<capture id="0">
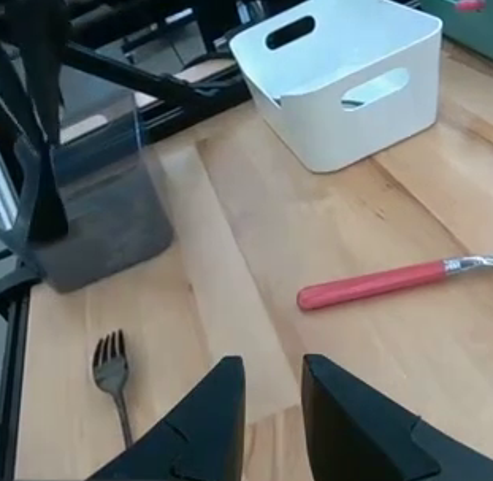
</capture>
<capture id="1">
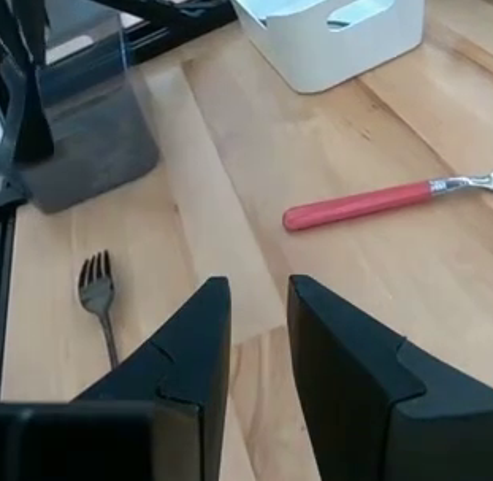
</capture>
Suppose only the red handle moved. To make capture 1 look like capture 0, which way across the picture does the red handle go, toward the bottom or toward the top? Toward the bottom.
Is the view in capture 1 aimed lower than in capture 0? Yes.
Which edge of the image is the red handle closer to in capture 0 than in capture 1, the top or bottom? Bottom.
